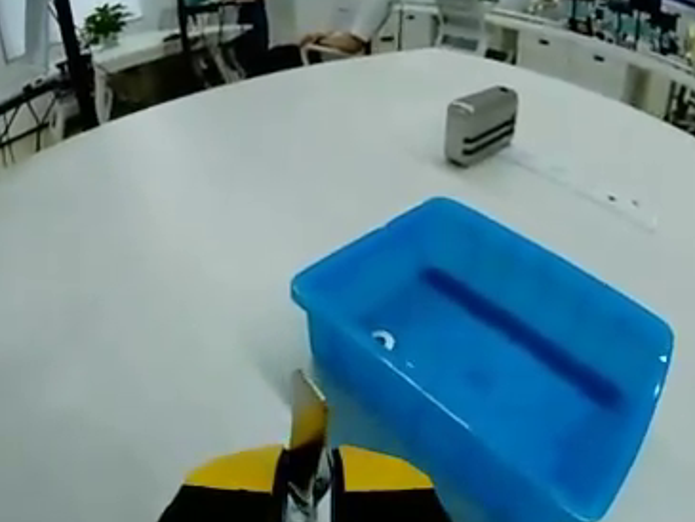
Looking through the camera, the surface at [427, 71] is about 75.7 centimeters away.
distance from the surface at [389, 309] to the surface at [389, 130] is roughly 30.4 centimeters
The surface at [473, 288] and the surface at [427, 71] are 65.9 centimeters apart.
